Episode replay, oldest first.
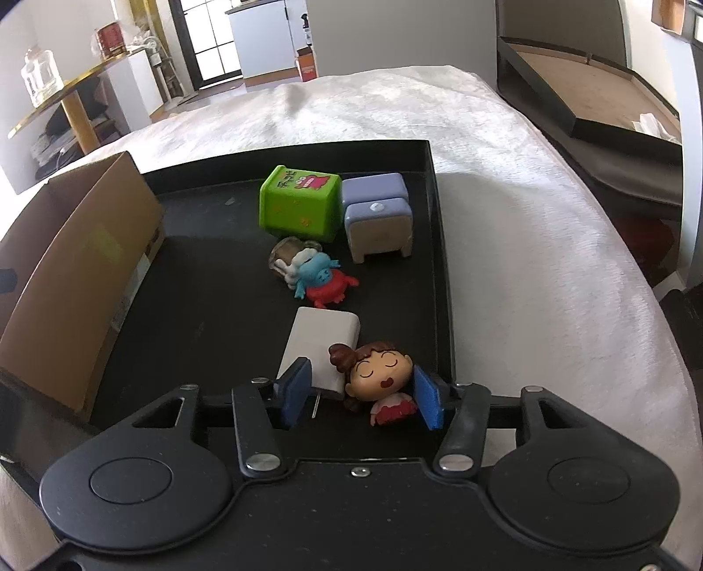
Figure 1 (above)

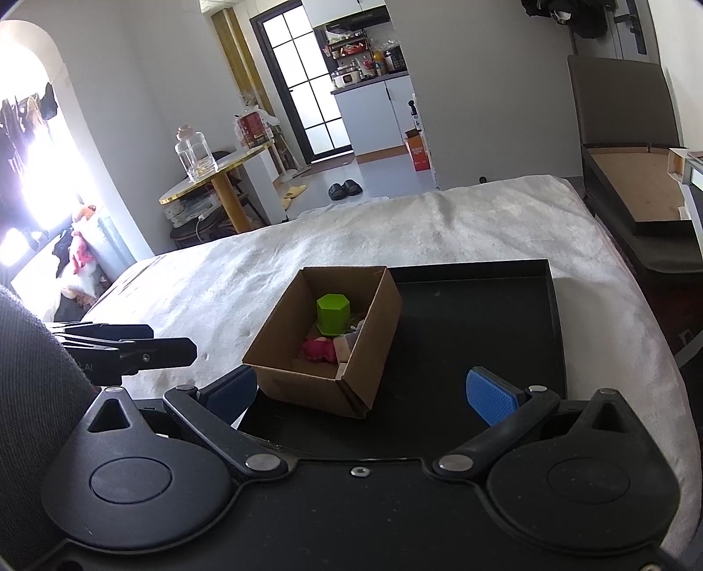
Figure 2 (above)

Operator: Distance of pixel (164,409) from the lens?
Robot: 7.5 cm
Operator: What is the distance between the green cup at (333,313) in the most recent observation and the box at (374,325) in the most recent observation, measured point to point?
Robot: 9.2 cm
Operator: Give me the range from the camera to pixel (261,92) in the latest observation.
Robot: 281.2 cm
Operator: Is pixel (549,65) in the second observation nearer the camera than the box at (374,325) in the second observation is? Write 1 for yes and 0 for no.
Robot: 0
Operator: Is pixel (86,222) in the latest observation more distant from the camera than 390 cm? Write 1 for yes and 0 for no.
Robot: 0
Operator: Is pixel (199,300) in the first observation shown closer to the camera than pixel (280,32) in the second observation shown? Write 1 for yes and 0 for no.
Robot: 1
